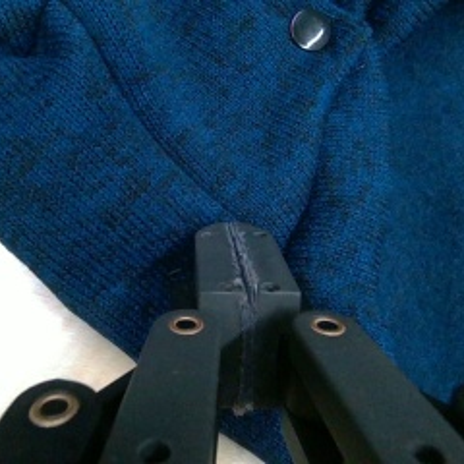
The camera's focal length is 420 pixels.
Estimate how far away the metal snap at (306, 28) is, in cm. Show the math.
True size ~ 1.2 cm
Endpoints: (290, 23), (328, 36)
Size in the image = sqrt((328 - 290)**2 + (36 - 23)**2) = 40 px
Distance = focal length * true size / size in the image = 420 * 1.2 / 40 = 12.6 cm
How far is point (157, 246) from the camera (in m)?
0.10
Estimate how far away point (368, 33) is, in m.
0.13
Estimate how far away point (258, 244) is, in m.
0.09
